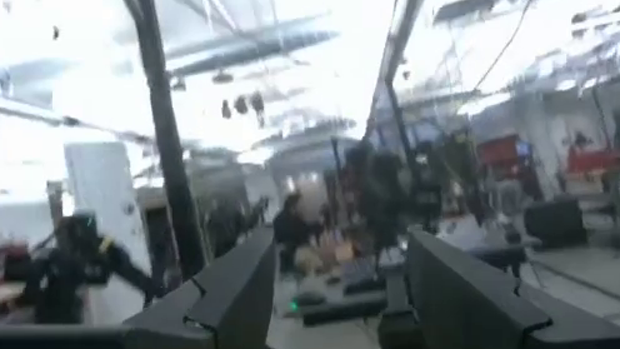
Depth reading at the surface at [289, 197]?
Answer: 4.72 m
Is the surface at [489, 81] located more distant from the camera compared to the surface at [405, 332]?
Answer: Yes
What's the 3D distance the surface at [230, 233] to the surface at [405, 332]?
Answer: 4.22 m
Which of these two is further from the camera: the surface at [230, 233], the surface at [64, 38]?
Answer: The surface at [230, 233]
